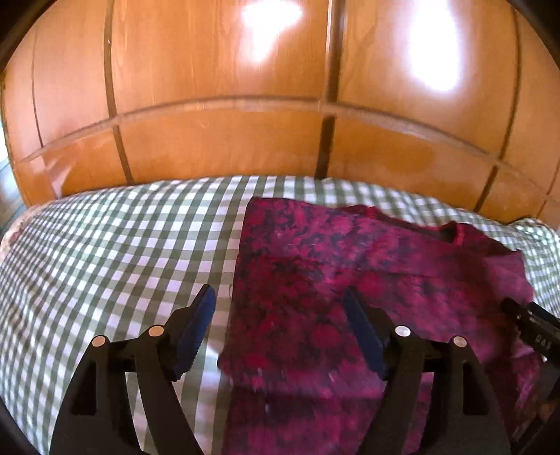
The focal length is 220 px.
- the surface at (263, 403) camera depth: 11 cm
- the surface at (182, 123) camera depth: 29 cm
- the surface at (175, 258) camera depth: 22 cm
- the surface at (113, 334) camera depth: 14 cm
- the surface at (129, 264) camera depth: 21 cm
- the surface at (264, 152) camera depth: 32 cm
